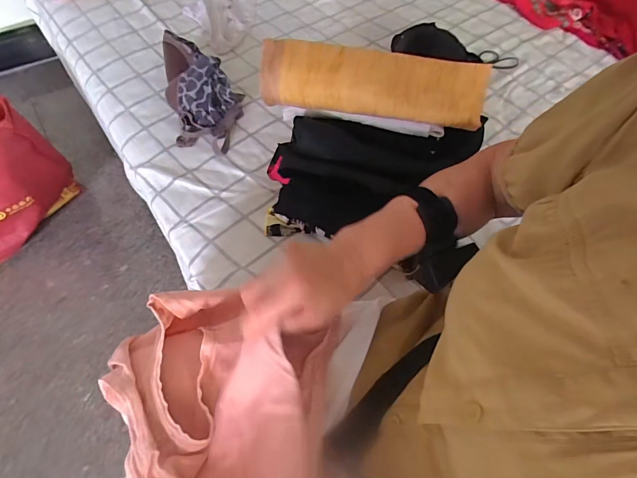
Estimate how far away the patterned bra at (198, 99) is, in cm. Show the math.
Edges: (173, 32), (180, 147)
True size ≈ 20.8 cm
Size in the image = √((180 − 173)² + (147 − 32)²) = 115 px
Focal length ≈ 370 px
Depth = focal length × true size / size in the image = 370 × 20.8 / 115 = 66.9 cm
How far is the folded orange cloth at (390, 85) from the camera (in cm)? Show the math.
Edges: (260, 67), (486, 95)
True size ≈ 30.2 cm
Size in the image = √((486 − 260)² + (95 − 67)²) = 228 px
Depth = focal length × true size / size in the image = 370 × 30.2 / 228 = 49.0 cm
